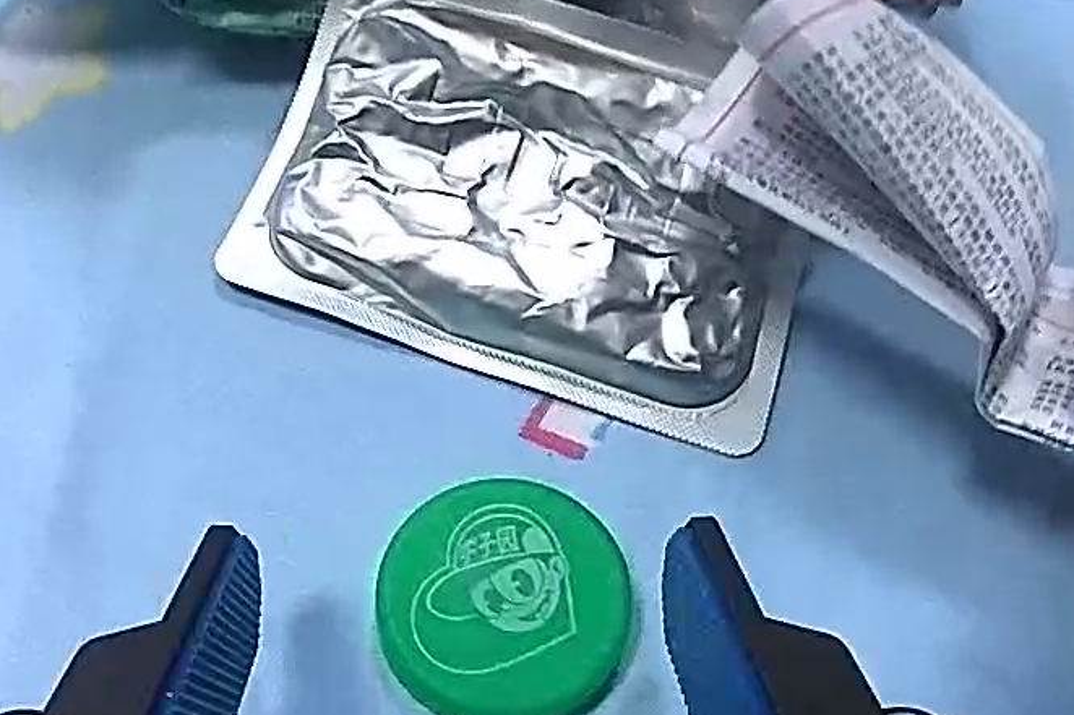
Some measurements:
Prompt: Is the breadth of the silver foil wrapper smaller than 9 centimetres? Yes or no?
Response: Yes

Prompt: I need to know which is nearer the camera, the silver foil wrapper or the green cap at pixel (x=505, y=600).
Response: The green cap

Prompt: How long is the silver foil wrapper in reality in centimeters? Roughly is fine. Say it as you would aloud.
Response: Ten centimetres

